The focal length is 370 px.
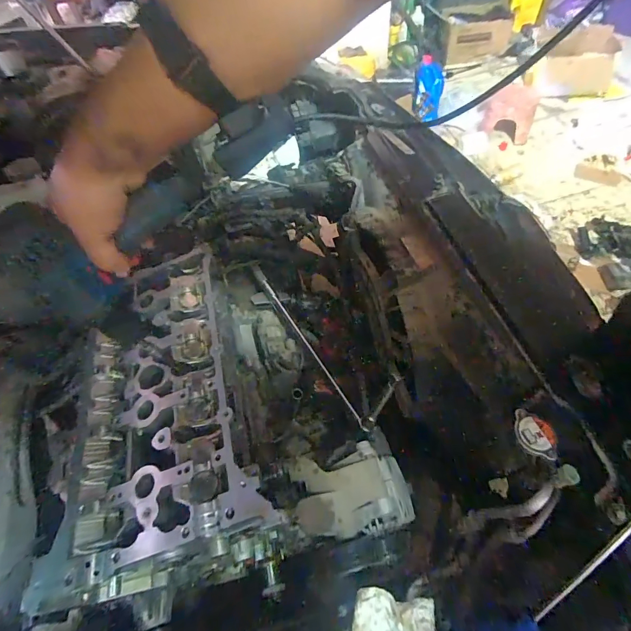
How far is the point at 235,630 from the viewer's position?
55.2 centimetres

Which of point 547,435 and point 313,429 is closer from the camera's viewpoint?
point 547,435

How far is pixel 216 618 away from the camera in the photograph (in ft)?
1.871

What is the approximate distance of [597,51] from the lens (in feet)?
6.237

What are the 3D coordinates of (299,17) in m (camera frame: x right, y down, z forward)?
(-0.011, -0.199, 0.238)

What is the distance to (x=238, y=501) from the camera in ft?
1.373

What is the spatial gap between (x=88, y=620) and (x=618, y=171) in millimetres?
2355

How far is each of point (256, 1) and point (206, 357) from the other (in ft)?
1.415

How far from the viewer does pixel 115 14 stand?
1.810 m

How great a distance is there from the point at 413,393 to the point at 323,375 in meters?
0.183

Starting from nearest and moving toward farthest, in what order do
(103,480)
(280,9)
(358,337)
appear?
(280,9) < (103,480) < (358,337)

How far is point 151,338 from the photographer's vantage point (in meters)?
0.561

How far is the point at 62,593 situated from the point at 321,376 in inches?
18.47

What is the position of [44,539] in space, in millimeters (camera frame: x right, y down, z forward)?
(-473, 388, 675)

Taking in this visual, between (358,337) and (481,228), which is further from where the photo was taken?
(358,337)

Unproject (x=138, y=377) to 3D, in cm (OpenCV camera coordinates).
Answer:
(-25.2, 8.7, 54.0)

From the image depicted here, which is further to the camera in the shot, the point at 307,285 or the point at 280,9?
the point at 307,285

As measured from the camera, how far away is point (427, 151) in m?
0.708

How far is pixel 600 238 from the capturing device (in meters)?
1.494

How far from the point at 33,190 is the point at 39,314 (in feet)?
0.788

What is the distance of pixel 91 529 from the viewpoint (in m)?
0.462

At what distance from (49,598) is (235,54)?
570mm

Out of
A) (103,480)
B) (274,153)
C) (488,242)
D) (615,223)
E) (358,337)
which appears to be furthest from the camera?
(615,223)
